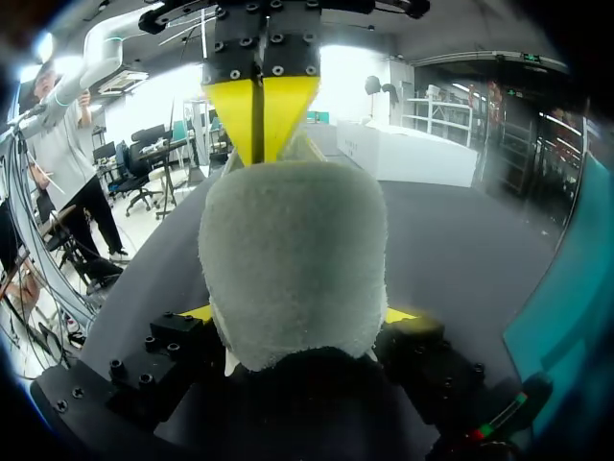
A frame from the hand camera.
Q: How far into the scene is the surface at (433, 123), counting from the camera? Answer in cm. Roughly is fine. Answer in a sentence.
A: The depth is 303 centimetres.
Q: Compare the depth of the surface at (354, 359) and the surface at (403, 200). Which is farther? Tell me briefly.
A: The surface at (403, 200).
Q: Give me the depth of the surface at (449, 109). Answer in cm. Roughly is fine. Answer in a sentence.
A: It's about 253 centimetres away.
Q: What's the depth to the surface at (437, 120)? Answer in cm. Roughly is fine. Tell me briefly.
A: Estimated at 275 centimetres.
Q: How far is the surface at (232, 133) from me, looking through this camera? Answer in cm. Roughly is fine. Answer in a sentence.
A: I'd estimate 7 centimetres.
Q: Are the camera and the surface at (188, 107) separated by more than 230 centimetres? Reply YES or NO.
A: NO.
